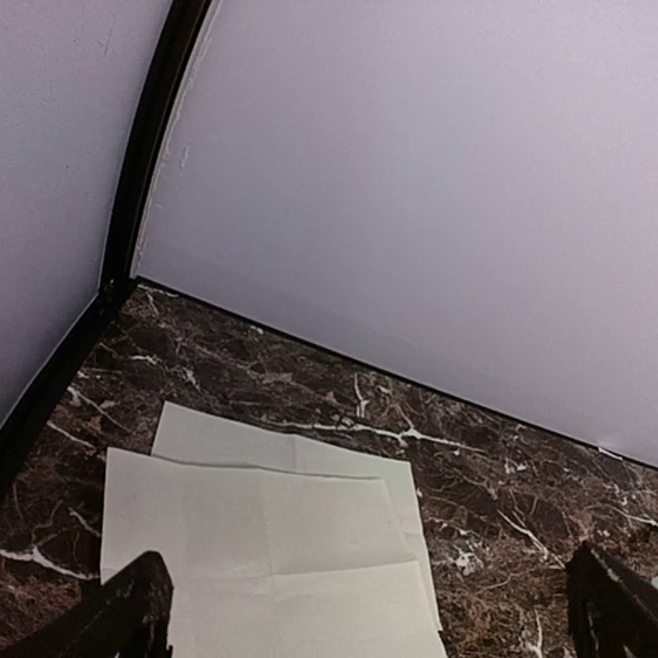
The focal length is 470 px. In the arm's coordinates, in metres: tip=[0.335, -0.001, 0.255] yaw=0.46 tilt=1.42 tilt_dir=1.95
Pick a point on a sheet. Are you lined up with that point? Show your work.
Sheet: at (296, 565)
Spot straight below the gripper: below the image
Error right in the image: about 0.059 m
Error up in the image: about 0.130 m
Image right, in the arm's axes = (cos(yaw), sin(yaw)) = (cos(0.46), sin(0.46)) = (0.896, 0.444)
Image up, in the arm's axes = (-sin(yaw), cos(yaw)) = (-0.444, 0.896)
Move = error right * image right + error up * image up = 0.059 * (0.896, 0.444) + 0.130 * (-0.444, 0.896) = (-0.005, 0.143) m
New position = tip + move = (0.335, -0.001) + (-0.005, 0.143) = (0.330, 0.142) m
Length of the move = sqrt((-0.005)^2 + 0.143^2) = 0.143 m
Lined up (within 0.02 m)? 0.143 >= 0.02, so no
